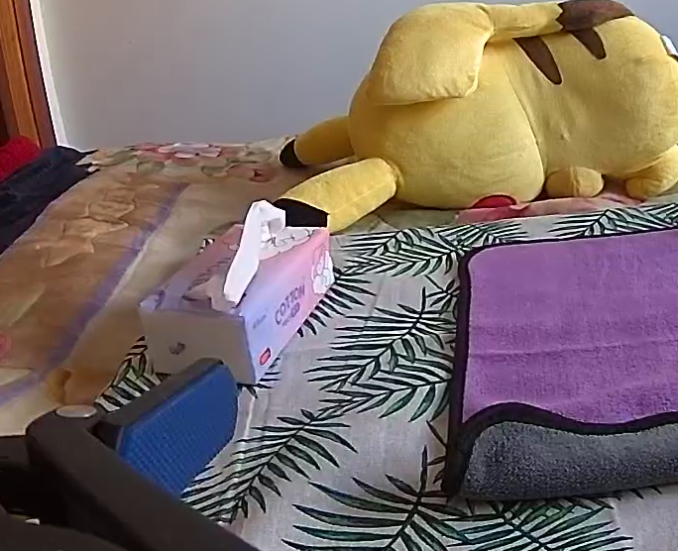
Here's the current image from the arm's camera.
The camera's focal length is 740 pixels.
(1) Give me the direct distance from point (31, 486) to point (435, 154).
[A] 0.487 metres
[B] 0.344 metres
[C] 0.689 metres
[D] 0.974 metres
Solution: [C] 0.689 metres
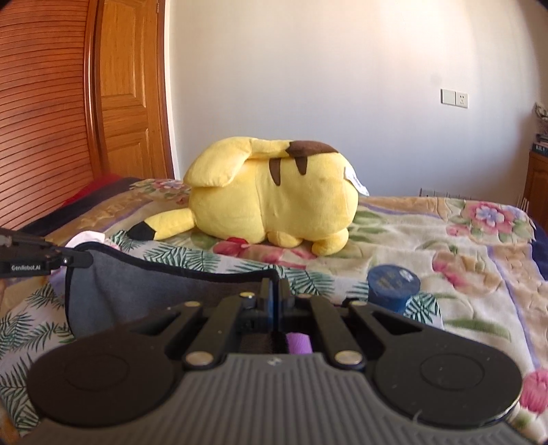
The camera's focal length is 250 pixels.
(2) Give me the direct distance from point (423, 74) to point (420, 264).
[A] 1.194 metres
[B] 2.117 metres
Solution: [A] 1.194 metres
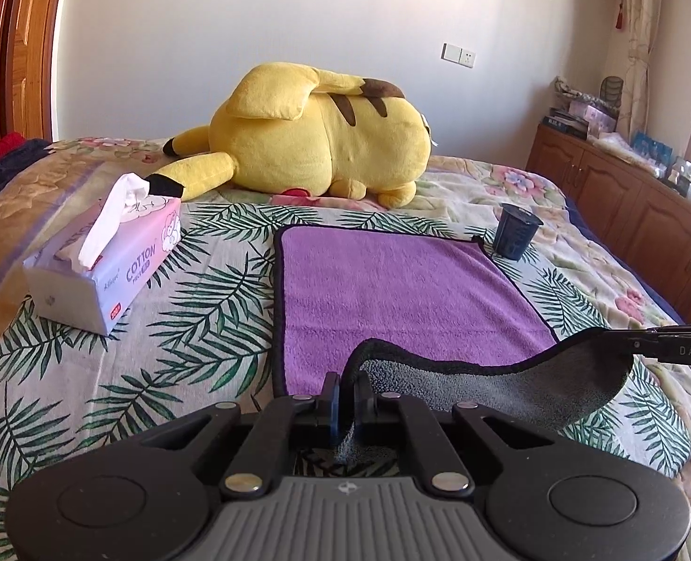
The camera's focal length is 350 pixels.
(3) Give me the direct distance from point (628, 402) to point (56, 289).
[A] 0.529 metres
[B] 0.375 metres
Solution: [A] 0.529 metres
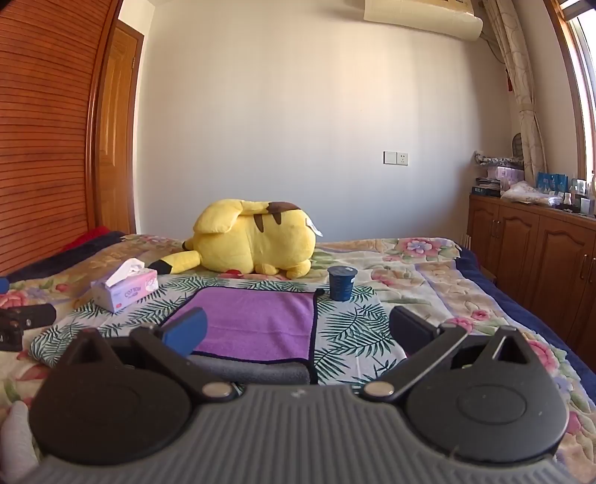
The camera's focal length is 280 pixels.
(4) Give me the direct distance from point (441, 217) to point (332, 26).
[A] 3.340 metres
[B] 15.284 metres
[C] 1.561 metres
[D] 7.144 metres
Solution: [C] 1.561 metres
